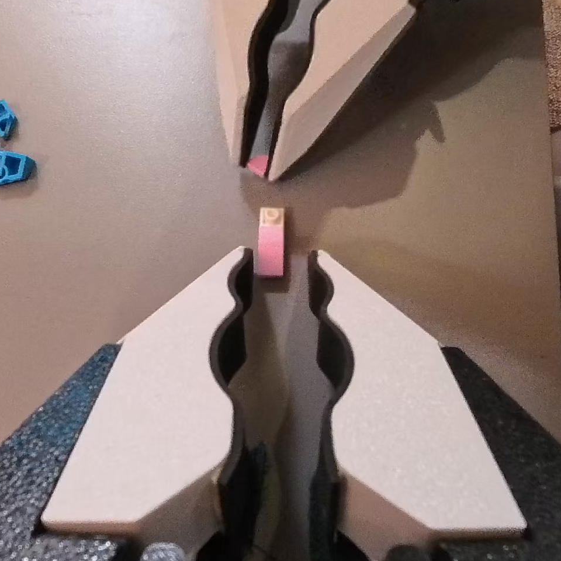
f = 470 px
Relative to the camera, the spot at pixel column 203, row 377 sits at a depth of 8.6 cm.
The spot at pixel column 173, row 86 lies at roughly 18.5 cm from the camera.
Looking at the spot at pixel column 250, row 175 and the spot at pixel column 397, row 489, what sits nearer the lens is the spot at pixel column 397, row 489.
